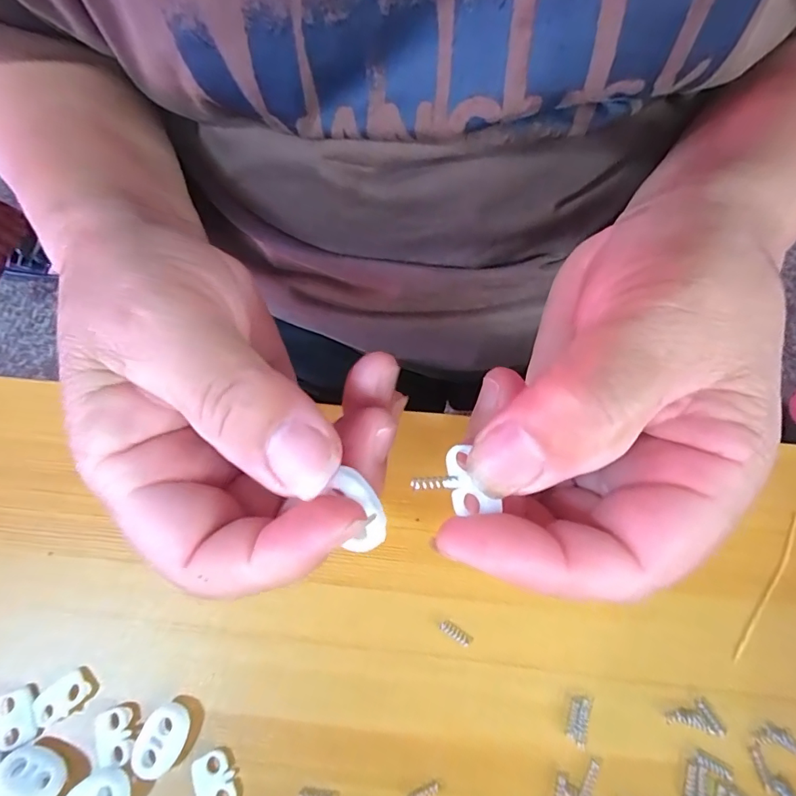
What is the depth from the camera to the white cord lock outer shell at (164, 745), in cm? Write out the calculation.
Edges: (180, 703), (141, 779)
Real size across the view: about 3.0 cm
Size in the image = sqrt((180 - 141)^2 + (779 - 703)^2) = 85 px
Focal length: about 470 px
Depth = focal length * real size / size in the image = 470 * 3.0 / 85 = 16.6 cm
